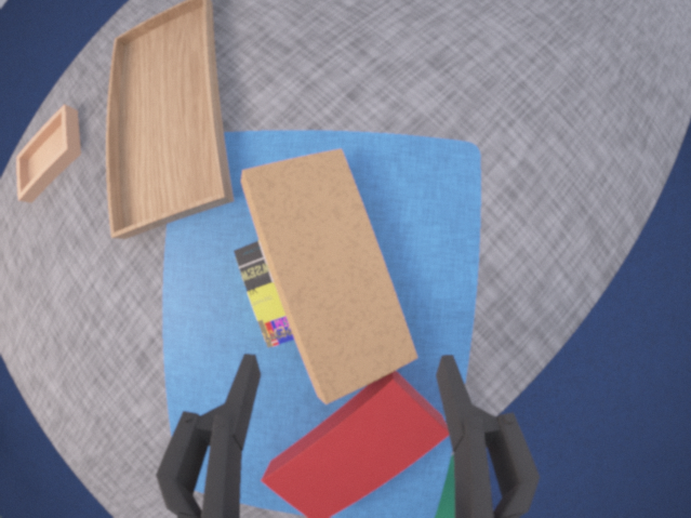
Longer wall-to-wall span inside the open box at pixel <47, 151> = 10.2 centimetres
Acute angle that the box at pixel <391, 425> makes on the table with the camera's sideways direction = 44°
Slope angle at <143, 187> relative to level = 0°
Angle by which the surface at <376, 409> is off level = 0°
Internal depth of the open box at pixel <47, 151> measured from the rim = 1.6 centimetres
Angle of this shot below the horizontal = 86°
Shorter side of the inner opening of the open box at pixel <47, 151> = 5.4 centimetres
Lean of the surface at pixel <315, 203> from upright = 65°
